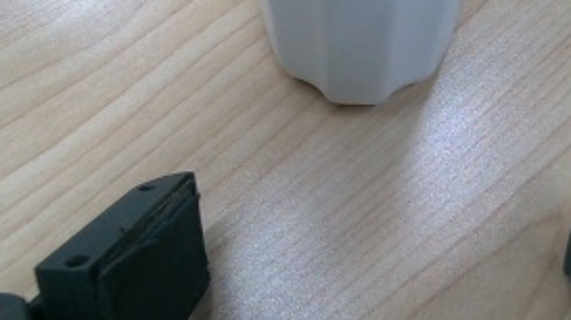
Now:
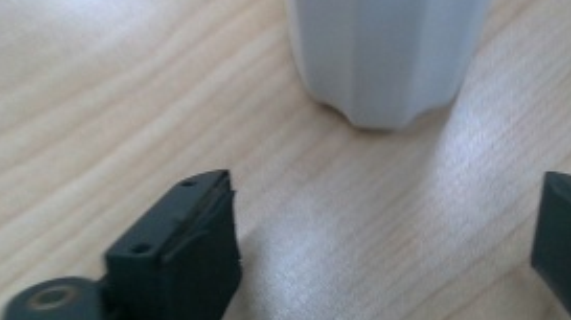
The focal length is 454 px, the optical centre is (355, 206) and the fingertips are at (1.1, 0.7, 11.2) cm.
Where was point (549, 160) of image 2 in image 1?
[535, 135]
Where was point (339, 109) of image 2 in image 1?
[316, 86]
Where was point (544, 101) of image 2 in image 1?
[530, 75]
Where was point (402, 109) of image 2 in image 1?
[380, 87]
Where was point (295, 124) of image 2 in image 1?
[269, 101]
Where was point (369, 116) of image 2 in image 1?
[345, 94]
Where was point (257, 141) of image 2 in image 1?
[229, 119]
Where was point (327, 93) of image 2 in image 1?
[301, 72]
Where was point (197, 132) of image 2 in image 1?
[165, 110]
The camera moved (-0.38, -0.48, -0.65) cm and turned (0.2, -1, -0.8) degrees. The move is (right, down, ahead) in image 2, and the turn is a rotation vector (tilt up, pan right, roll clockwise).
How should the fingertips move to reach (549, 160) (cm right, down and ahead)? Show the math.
In image 1: (535, 135)
Lens distortion: small
Corrected for the turn = (535, 135) rotated by (-0.2, 1, 0.8) degrees = (545, 139)
Disparity in y = 139 - 160 = -21 px
Pixels from centre = 139 - 206 = -67 px
Depth = (focal length * move down - pixels from centre * move ahead) / disparity = (454 * (-0.48) - (-67) * (-0.65)) / (-21) = (-217.92 - 43.55) / (-21) = -261.47 / (-21) = 12.5 cm
Right of the camera = (x - centre x) * depth / focal length = (549 - 355) * 12.5 / 454 = 5.3 cm
Down from the camera = (y - centre y) * depth / focal length = (160 - 206) * 12.5 / 454 = -1.3 cm
Offset = (right, down, depth) - fingertips = (5.3, -1.3, 12.5) - (1.1, 0.7, 11.2) = (4.2, -2.0, 1.3) cm
Between the fingers? no
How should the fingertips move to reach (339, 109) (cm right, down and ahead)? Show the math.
In image 1: (316, 86)
Lens distortion: small
Corrected for the turn = (316, 86) rotated by (-0.2, 1, 0.8) degrees = (326, 87)
Disparity in y = 87 - 109 = -22 px
Pixels from centre = 87 - 206 = -119 px
Depth = (focal length * move down - pixels from centre * move ahead) / disparity = (454 * (-0.48) - (-119) * (-0.65)) / (-22) = (-217.92 - 77.35) / (-22) = -295.27 / (-22) = 13.4 cm
Right of the camera = (x - centre x) * depth / focal length = (339 - 355) * 13.4 / 454 = -0.5 cm
Down from the camera = (y - centre y) * depth / focal length = (109 - 206) * 13.4 / 454 = -2.9 cm
Offset = (right, down, depth) - fingertips = (-0.5, -2.9, 13.4) - (1.1, 0.7, 11.2) = (-1.6, -3.6, 2.2) cm
Between the fingers? no
